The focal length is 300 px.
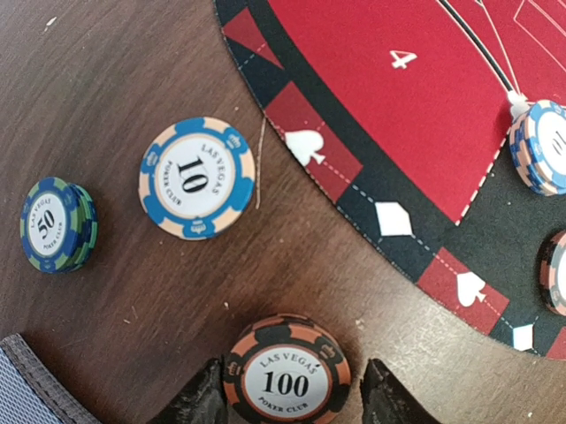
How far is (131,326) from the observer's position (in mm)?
105

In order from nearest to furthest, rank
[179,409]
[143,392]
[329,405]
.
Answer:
[179,409]
[329,405]
[143,392]

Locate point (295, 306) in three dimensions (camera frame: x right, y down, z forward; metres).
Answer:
(0.002, 0.031, 0.104)

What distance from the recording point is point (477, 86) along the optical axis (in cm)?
10.5

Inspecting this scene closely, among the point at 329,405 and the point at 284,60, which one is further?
the point at 284,60

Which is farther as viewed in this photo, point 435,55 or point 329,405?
point 435,55

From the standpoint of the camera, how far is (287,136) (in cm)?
10.6

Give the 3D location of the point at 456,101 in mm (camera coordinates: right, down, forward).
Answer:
(69, -50, 105)

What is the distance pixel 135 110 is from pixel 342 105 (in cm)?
8.7

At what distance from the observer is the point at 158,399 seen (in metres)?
0.10

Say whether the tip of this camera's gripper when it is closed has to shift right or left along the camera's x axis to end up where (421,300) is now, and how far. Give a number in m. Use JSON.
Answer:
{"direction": "right", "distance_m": 0.048}

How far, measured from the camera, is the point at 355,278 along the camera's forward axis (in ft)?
0.34

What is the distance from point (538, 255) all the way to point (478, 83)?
0.265ft

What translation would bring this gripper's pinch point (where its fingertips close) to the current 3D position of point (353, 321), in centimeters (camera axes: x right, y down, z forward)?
(2.1, -1.6, 1.0)

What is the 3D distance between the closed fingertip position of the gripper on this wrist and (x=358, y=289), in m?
0.04

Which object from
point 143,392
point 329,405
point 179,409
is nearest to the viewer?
point 179,409

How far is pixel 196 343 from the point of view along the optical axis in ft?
0.34

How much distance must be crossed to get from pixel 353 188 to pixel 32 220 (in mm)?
135

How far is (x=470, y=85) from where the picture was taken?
105 millimetres

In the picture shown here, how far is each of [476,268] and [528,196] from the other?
0.139ft

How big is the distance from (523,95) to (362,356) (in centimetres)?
14.0

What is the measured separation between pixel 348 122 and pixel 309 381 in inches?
3.54

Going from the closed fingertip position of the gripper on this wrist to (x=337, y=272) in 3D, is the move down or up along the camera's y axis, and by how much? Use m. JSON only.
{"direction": "up", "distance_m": 0.035}

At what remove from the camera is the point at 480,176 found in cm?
10.3

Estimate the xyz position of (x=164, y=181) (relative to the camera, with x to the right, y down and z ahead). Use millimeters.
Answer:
(-41, -13, 91)

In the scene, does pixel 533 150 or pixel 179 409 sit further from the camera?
pixel 533 150

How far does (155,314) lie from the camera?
0.10m
